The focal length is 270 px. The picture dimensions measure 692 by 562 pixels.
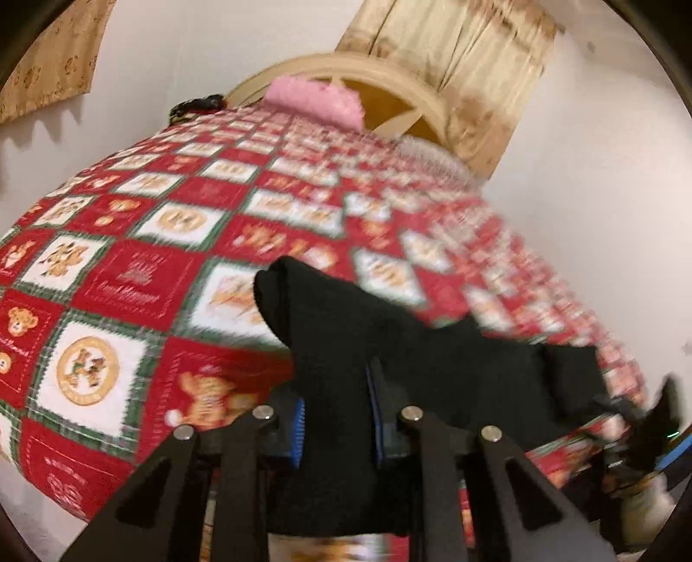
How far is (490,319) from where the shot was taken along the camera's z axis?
1.146 ft

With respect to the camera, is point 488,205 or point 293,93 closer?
point 293,93

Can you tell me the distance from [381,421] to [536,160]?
8.738 feet

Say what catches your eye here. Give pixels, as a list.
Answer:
- pants (346, 311)

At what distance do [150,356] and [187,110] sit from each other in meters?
1.60

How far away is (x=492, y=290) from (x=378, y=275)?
0.852 feet

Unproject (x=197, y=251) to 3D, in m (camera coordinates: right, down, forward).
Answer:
(-0.136, -0.042, 0.229)

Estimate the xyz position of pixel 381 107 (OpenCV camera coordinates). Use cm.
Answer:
(29.2, -126.5, 145.5)

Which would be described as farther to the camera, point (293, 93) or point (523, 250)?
point (293, 93)

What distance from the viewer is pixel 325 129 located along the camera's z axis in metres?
1.06

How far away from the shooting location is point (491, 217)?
1022 millimetres

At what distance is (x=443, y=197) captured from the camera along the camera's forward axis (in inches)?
32.10

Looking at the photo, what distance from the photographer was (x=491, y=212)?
1.14m

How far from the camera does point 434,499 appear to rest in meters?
0.04

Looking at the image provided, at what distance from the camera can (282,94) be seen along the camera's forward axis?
1.08 meters

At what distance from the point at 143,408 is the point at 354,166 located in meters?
0.72

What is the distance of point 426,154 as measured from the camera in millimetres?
1444

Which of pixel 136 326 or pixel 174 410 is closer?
pixel 174 410
